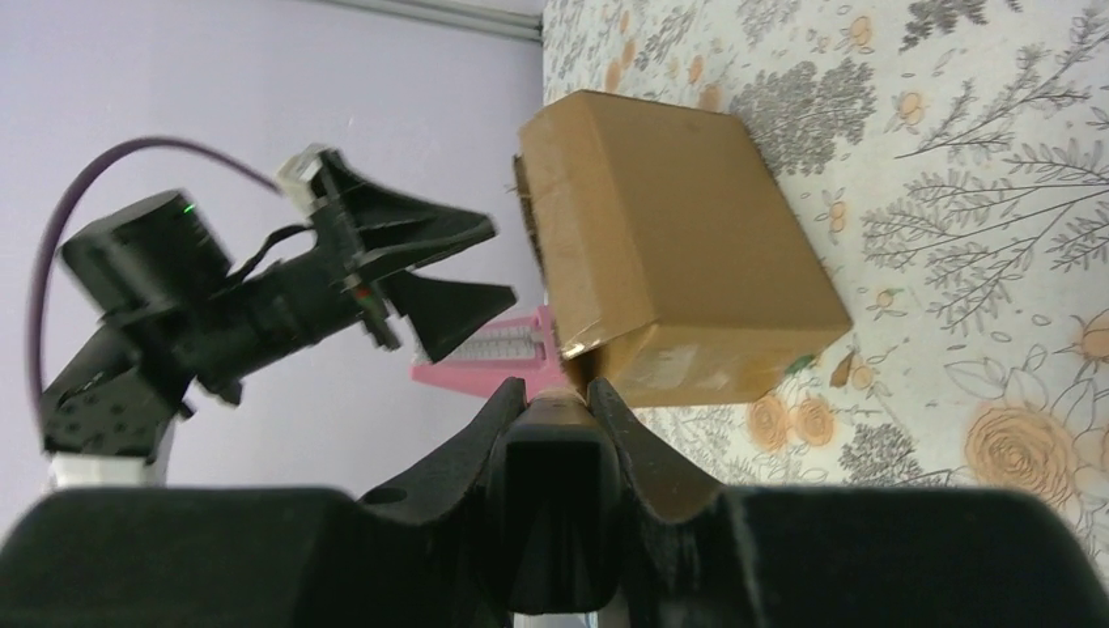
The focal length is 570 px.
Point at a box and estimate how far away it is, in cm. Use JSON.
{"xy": [695, 301], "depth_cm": 27.1}
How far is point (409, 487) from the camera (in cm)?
7.8
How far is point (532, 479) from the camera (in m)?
0.080
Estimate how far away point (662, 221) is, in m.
0.297
